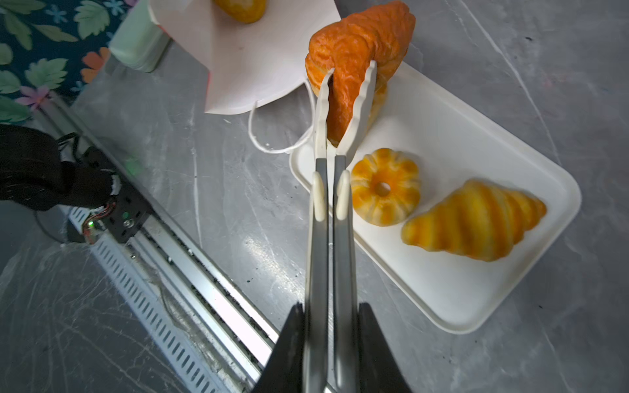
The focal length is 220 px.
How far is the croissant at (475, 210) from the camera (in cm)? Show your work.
Physical span ≈ 7.8 cm
Edges: (467, 256), (481, 181)
Span in pixels = √((481 - 467)² + (256 - 181)²) = 76 px
Distance from the camera = focal length · physical span / span in pixels = 220 · 7.8 / 76 = 22.6 cm
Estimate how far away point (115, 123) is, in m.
0.43
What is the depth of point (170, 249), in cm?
34.6
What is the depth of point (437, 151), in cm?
29.4
